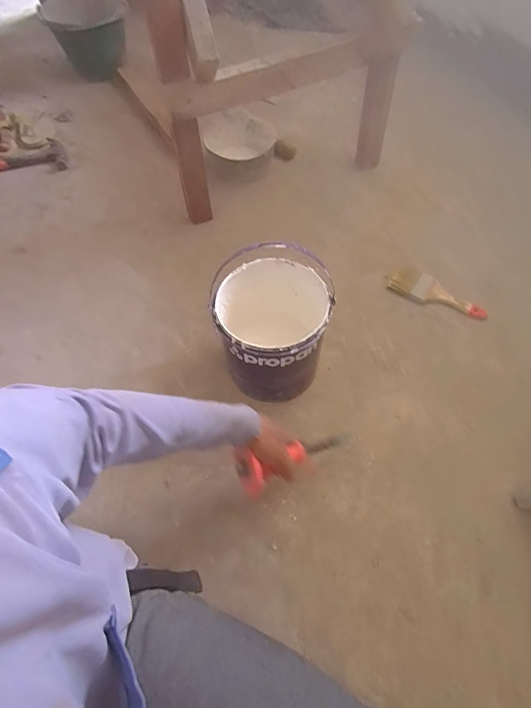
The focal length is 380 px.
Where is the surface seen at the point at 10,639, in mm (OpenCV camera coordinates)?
(-103, 115, 154)

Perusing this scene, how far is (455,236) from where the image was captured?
2.892 feet

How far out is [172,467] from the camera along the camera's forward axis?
641 millimetres

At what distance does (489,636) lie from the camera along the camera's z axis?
535mm

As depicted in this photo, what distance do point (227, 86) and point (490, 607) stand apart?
955 millimetres

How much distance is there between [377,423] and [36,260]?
2.740 feet

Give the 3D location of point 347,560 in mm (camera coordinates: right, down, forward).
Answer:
(123, 309, 574)

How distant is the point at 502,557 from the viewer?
57.8 centimetres

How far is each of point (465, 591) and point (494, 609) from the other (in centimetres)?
4.3

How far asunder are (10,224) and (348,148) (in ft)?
3.108

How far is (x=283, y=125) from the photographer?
115.7 cm

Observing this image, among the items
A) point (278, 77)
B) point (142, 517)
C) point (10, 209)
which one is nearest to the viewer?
point (142, 517)

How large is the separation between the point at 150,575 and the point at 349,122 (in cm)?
130.7

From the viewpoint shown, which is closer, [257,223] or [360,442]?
[360,442]

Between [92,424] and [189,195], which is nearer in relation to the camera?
[92,424]

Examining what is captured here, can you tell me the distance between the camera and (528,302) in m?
0.792

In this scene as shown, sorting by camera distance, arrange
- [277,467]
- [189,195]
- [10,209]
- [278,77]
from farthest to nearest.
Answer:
1. [10,209]
2. [189,195]
3. [278,77]
4. [277,467]

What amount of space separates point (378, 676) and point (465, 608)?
157 mm

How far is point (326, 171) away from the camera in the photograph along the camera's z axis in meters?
1.078

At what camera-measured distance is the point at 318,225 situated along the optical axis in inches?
36.92

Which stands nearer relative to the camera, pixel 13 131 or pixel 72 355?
pixel 72 355

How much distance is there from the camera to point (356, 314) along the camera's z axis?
0.792 meters

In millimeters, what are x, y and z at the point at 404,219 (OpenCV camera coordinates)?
(341, -329, 941)
